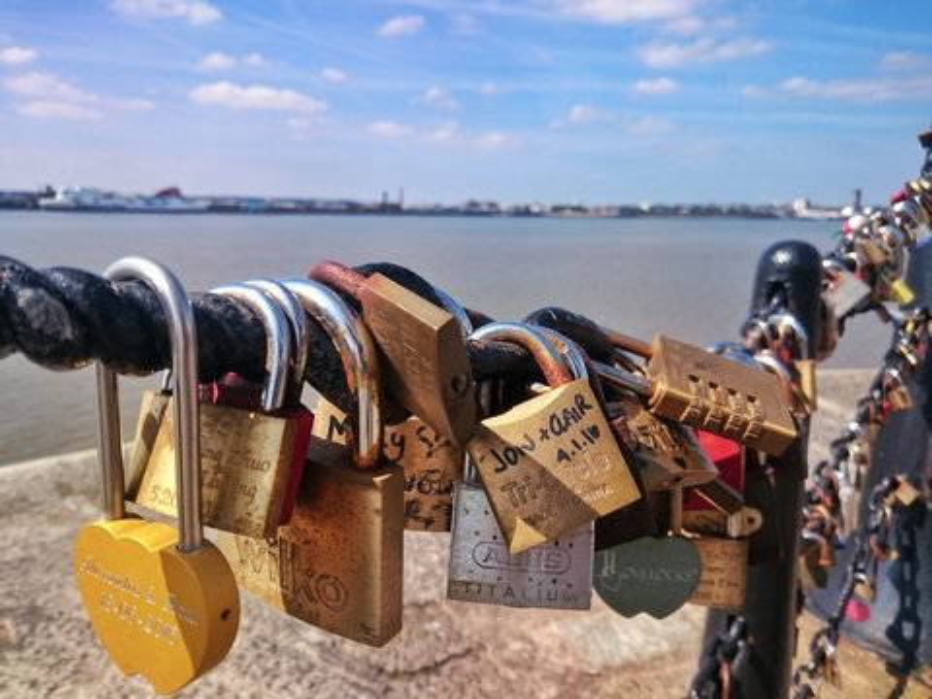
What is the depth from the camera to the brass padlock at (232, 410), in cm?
17.0
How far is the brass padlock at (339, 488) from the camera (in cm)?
17.9
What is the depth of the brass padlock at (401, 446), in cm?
20.4
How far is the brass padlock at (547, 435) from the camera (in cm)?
18.1
